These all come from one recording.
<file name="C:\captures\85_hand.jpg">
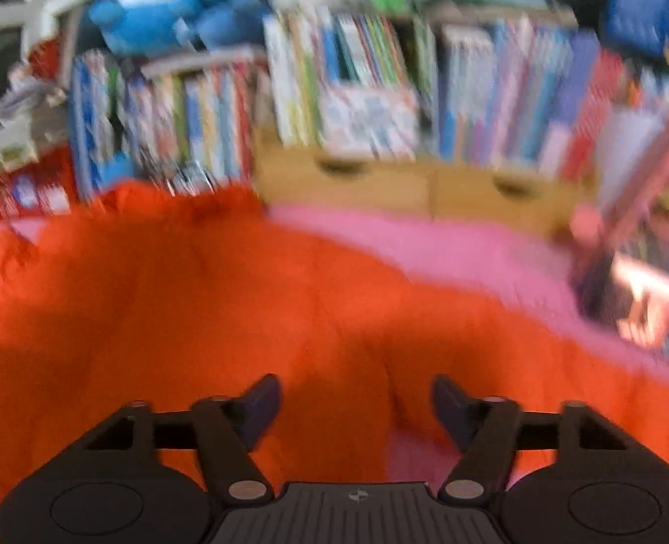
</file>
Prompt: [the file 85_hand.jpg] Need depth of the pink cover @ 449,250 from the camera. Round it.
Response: 0.43 m

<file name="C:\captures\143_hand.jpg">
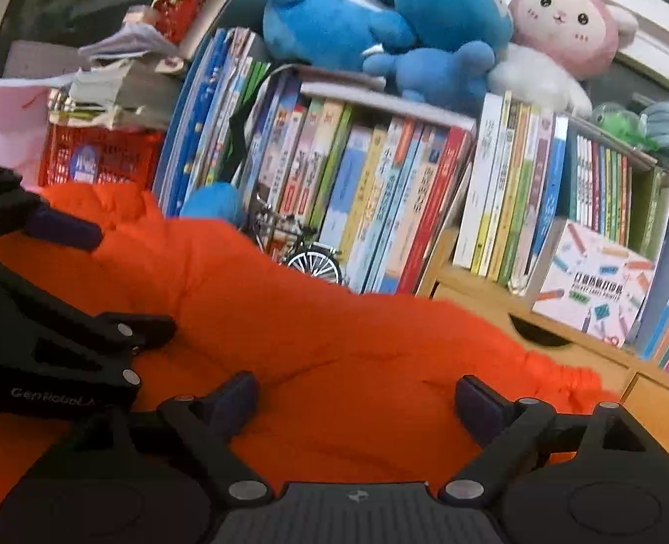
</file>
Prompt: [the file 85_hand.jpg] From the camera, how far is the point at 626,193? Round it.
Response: 0.33 m

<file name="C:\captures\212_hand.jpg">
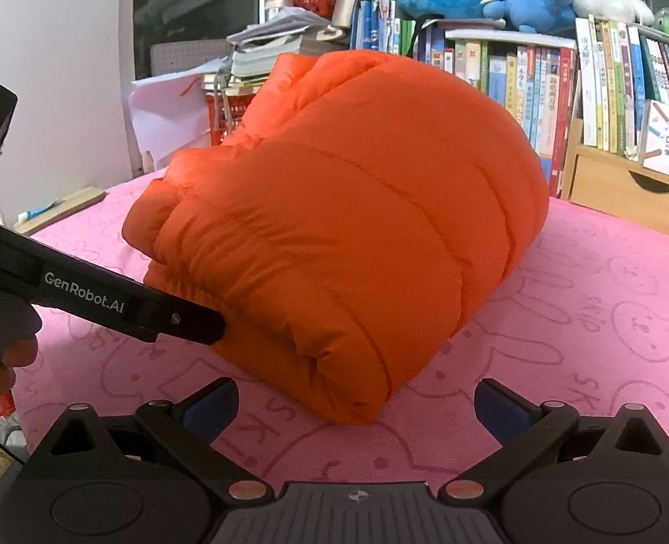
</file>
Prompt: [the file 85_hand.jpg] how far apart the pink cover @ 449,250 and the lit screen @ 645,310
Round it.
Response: 0.24 m

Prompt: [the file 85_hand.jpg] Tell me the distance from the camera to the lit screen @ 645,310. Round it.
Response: 0.27 m

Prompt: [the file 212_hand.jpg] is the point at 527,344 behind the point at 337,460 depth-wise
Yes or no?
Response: yes

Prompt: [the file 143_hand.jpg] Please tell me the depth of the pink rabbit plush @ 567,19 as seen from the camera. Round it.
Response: 0.31 m

